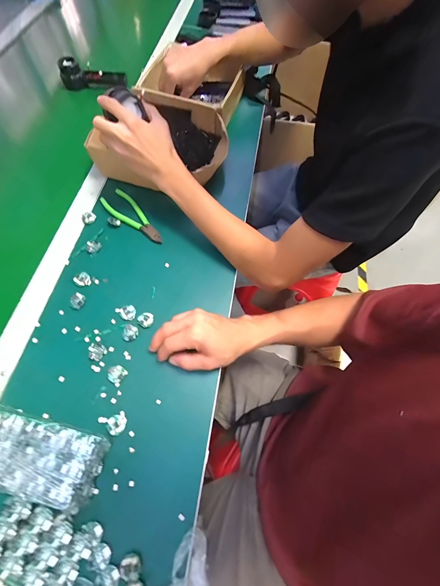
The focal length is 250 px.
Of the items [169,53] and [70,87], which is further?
[70,87]

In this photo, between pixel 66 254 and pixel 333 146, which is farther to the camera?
pixel 333 146

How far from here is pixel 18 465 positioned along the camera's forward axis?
290 mm

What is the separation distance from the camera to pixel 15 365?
1.232ft

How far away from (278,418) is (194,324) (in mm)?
252

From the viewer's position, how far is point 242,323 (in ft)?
1.252

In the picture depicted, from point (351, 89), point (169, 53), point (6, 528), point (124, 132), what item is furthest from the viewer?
point (169, 53)

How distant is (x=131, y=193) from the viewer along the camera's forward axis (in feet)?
1.666

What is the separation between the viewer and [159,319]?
41.5 cm

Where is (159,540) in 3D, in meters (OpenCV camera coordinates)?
(-0.072, 0.296, 0.304)

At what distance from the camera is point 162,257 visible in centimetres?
45.9

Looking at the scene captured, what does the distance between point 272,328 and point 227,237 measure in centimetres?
17.4

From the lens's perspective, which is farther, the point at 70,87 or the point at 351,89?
the point at 70,87

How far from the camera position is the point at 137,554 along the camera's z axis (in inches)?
11.62

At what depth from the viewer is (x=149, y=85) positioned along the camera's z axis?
569 millimetres

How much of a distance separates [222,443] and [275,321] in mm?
452

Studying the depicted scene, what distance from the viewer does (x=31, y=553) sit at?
281 millimetres

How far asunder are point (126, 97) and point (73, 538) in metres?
0.599

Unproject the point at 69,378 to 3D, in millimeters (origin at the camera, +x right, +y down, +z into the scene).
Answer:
(-220, 126, 371)

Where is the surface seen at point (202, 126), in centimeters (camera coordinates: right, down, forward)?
(-3.8, -36.8, 56.0)

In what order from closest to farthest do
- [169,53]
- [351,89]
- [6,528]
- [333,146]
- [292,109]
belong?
[6,528] < [351,89] < [169,53] < [333,146] < [292,109]

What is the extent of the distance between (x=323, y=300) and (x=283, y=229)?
30.8 centimetres

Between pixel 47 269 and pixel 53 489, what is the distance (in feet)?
1.054
